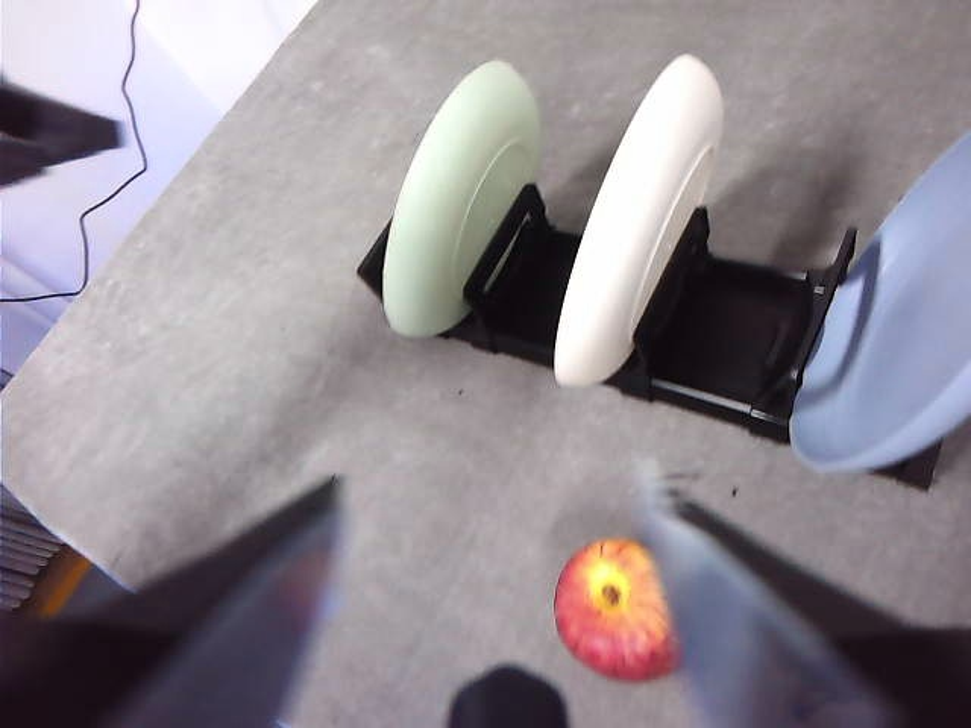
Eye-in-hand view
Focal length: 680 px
With respect to the fingers, the apple is located on the right.
The left/right displacement of the green plate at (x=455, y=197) relative to the tool tip is 2.5cm to the left.
Measured in the wrist cam image, the green plate's vertical distance from the end effector's aim line is 1.5cm up.
To face the apple head-on, the arm should shift in its camera frame down.
In the pointing direction, the distance still to close between the jaws and the green plate is 31.1cm.
Depth-wise, along the approach, the apple lies in front of the fingers by 17.1cm.
